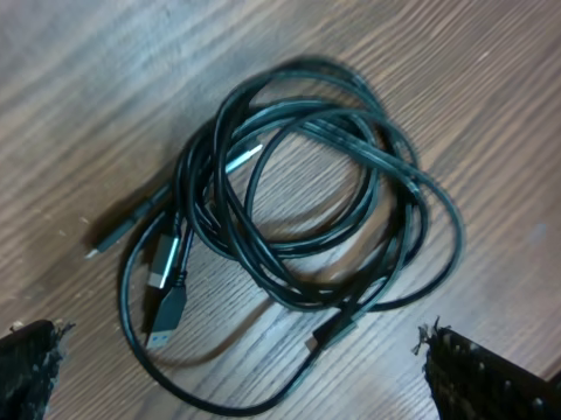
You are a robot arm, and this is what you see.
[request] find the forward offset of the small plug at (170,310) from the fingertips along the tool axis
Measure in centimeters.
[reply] 8.1
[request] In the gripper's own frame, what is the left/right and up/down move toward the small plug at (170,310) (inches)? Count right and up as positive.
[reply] [-1.5, -2.4]
